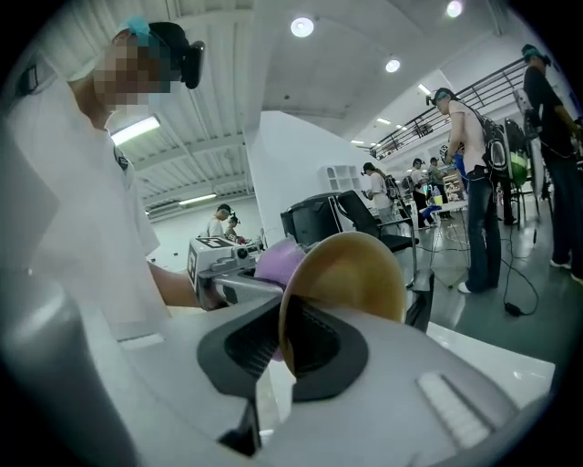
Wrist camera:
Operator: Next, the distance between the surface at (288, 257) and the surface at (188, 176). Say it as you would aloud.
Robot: three hundred ninety-six centimetres
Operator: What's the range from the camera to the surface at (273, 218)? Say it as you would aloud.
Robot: one hundred seventy-nine centimetres
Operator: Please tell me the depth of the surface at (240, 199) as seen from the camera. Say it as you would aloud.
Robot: four hundred sixty-four centimetres
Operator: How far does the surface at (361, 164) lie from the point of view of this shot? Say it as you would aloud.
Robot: three hundred ten centimetres
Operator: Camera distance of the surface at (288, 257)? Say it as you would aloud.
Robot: fifteen centimetres
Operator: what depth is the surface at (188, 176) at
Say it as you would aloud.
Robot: two hundred eighty-nine centimetres
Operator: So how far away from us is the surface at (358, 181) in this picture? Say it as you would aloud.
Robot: two hundred eighty-nine centimetres
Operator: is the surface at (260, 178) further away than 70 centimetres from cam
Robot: yep
